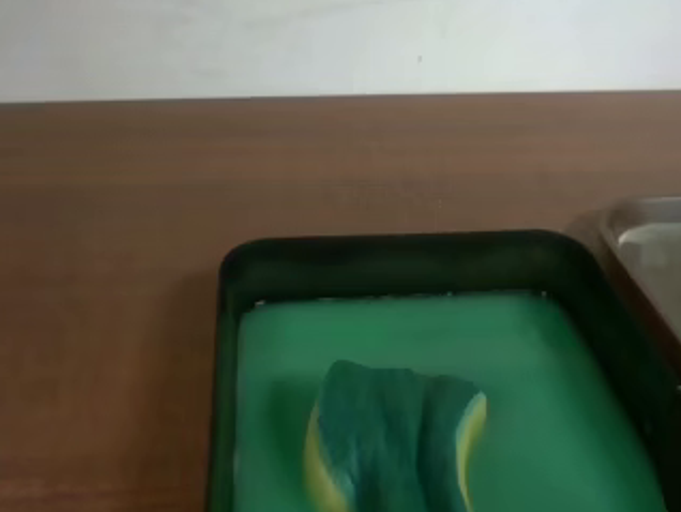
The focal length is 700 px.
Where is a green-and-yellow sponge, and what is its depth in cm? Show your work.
Position in the image: (397, 420)
Edge pixels: (305, 465), (465, 465)
Size in the image = 465 - 305 = 160 px
True size ≈ 6.0 cm
Depth = focal length × true size / size in the image = 700 × 6.0 / 160 = 26.2 cm
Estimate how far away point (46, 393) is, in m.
0.322
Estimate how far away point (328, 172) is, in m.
0.507
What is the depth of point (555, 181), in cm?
50.0
